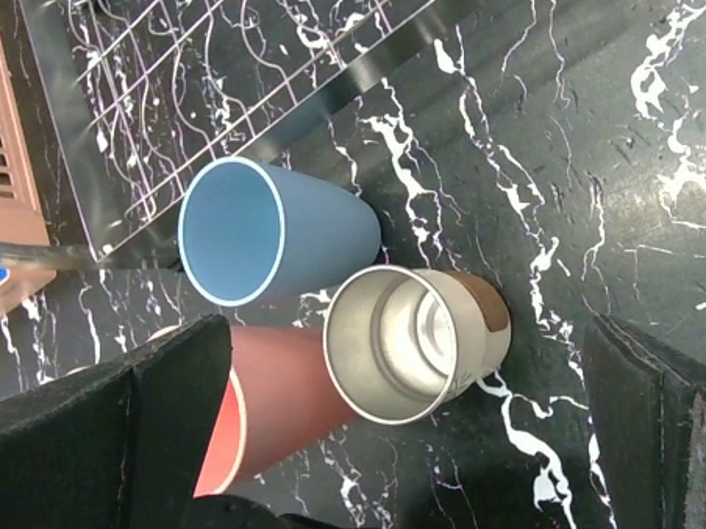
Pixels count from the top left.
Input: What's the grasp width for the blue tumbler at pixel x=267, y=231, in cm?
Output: 6.9
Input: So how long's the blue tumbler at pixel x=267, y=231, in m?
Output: 0.113
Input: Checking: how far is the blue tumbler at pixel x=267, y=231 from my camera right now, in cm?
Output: 37.2
